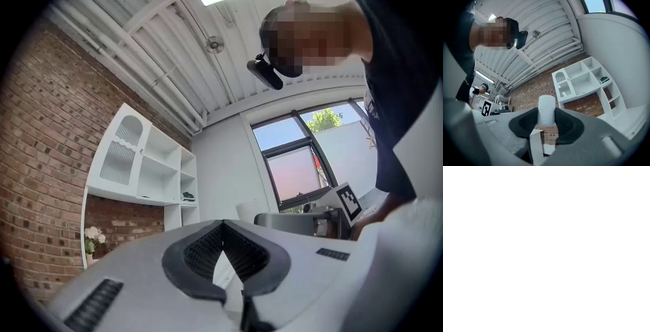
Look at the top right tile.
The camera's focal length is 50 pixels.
Question: How far off is the cylinder at pixel (547, 109) from whoever took this picture in metres? Answer in JSON.
Answer: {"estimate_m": 0.10}

Question: Is it point (504, 101) or point (580, 54) that's closer to the camera? Answer in JSON.
Answer: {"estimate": "point (580, 54)"}

Question: Depth estimate for point (541, 62), please. Use metres. Answer in JSON.
Answer: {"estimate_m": 1.72}

Question: Is it the case that point (541, 114) lies farther from the camera than point (529, 55)? Answer in JSON.
Answer: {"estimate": false}

Question: Given 1 m, is point (549, 66) nearer the camera than that? Answer in JSON.
Answer: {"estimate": false}

Question: From the camera, how far is point (525, 122) in metres? Answer in JSON.
Answer: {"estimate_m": 0.06}

